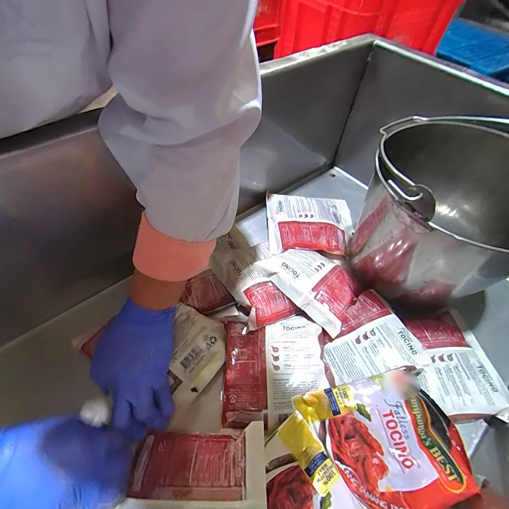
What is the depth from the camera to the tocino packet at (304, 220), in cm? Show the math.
Edges: (267, 224), (352, 224)
True size parallel to the image plane ≈ 15.5 cm
Apparent size = 352 - 267 = 85 px
Focal length ≈ 270 px
Depth = focal length · true size / apparent size = 270 · 15.5 / 85 = 49.2 cm
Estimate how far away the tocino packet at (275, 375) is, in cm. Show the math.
Edges: (270, 324), (269, 433)
True size parallel to the image plane ≈ 13.6 cm
Apparent size = √((270 - 269)² + (433 - 324)²) = 109 px
Depth = focal length · true size / apparent size = 270 · 13.6 / 109 = 33.7 cm
